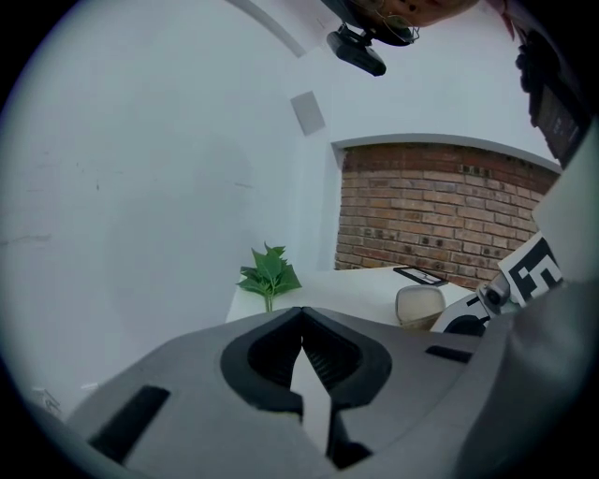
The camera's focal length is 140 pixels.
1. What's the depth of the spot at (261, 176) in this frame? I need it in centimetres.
57.9 centimeters
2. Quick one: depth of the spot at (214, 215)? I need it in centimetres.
44.3 centimeters
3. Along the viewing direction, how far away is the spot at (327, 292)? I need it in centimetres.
37.7 centimeters
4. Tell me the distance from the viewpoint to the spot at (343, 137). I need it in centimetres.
68.3 centimeters
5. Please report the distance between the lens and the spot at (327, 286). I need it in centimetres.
41.2 centimeters
